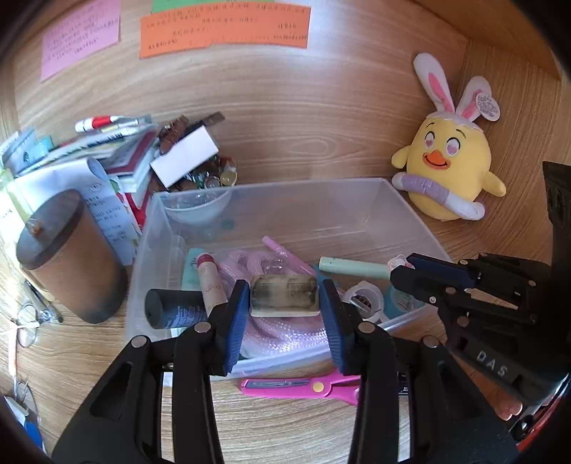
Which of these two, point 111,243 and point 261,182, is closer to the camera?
point 111,243

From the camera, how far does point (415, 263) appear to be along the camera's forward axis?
0.469ft

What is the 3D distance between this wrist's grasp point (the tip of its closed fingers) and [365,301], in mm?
84

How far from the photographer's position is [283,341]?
113 millimetres

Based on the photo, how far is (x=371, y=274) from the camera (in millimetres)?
203

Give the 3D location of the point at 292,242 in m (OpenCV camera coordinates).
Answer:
(0.009, 0.013, 0.260)

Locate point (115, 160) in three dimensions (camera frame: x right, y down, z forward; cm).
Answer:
(-15.8, -6.6, 15.0)

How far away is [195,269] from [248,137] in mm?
190

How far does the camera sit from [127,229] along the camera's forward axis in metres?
0.201

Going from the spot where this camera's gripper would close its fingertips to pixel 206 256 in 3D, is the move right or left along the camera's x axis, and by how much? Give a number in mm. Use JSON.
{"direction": "left", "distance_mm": 61}

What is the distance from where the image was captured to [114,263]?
0.559 feet

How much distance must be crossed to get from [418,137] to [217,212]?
1.091ft

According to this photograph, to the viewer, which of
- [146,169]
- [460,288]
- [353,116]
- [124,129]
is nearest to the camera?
[460,288]

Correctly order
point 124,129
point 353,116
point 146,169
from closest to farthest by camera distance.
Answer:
point 124,129 < point 146,169 < point 353,116

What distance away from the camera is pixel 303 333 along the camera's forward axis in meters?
0.118

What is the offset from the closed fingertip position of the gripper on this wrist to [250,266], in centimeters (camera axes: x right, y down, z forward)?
(-2.9, -0.5, 4.9)

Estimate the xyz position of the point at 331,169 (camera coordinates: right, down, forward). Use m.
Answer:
(0.077, -0.103, 0.355)

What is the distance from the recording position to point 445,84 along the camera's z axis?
221 millimetres

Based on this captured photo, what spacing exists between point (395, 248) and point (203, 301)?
0.696 ft

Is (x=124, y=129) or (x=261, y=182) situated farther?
(x=261, y=182)

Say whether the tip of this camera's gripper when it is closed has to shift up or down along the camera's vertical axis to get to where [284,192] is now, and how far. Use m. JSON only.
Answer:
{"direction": "up", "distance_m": 0.074}

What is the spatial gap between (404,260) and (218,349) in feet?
0.472

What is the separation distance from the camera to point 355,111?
0.288 meters

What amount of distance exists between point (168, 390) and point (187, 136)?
241 mm

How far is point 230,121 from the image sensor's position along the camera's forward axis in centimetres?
25.9

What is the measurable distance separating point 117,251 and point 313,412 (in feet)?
0.884

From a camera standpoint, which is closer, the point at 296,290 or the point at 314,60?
the point at 296,290
